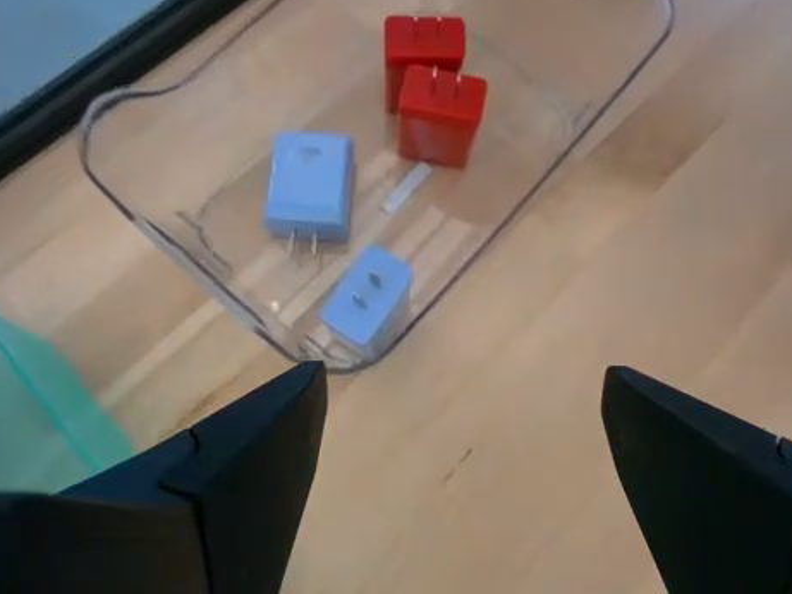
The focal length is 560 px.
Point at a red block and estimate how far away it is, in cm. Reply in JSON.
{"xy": [423, 38], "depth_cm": 30.8}
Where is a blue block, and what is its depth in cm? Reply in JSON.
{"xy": [308, 206], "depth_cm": 31.1}
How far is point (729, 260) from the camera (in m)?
0.35
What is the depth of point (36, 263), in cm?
32.8
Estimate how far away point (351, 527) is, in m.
0.30
